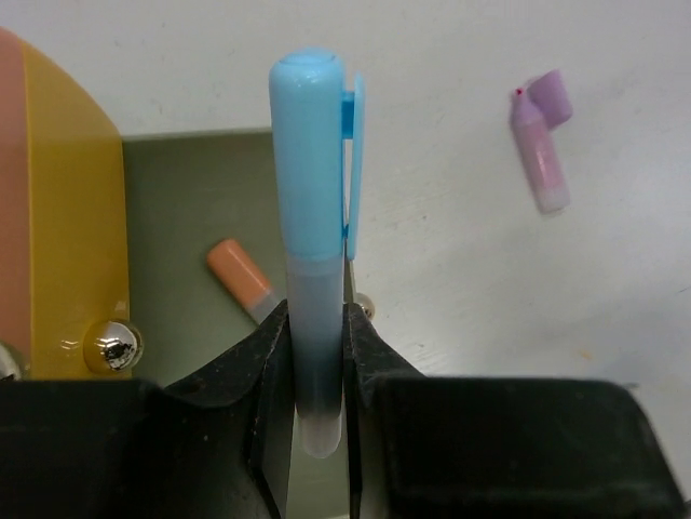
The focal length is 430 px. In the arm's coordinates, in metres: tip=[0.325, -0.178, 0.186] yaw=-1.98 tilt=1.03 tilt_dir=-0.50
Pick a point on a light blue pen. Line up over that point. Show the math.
Light blue pen: pixel (315, 114)
Where the gripper would land: (322, 311)
Gap right in the picture ≈ -0.010 m
Gap up in the picture ≈ 0.036 m
Picture right, in the arm's axes = (cos(yaw), sin(yaw)) = (cos(-1.98), sin(-1.98)) = (-0.398, -0.917)
Picture up, in the arm's axes = (-sin(yaw), cos(yaw)) = (0.917, -0.398)
Move = gap right * picture right + gap up * picture up = -0.010 * (-0.398, -0.917) + 0.036 * (0.917, -0.398) = (0.037, -0.005) m
Goal = tip + move = (0.325, -0.178) + (0.037, -0.005) = (0.362, -0.183) m
Distance to move = sqrt(0.037^2 + (-0.005)^2) = 0.037 m
Lined up before moving (within 0.02 m)? 0.037 >= 0.02, so no
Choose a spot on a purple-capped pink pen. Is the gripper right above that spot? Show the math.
Purple-capped pink pen: pixel (531, 132)
Where the gripper would land: (322, 311)
Gap right in the picture ≈ 0.187 m
Gap up in the picture ≈ 0.150 m
Picture right, in the arm's axes = (cos(yaw), sin(yaw)) = (cos(-1.98), sin(-1.98)) = (-0.398, -0.917)
Picture up, in the arm's axes = (-sin(yaw), cos(yaw)) = (0.917, -0.398)
Move = gap right * picture right + gap up * picture up = 0.187 * (-0.398, -0.917) + 0.150 * (0.917, -0.398) = (0.063, -0.231) m
Goal = tip + move = (0.325, -0.178) + (0.063, -0.231) = (0.388, -0.409) m
Distance to move = sqrt(0.063^2 + (-0.231)^2) = 0.239 m
Lined up (within 0.02 m)? 0.239 >= 0.02, so no
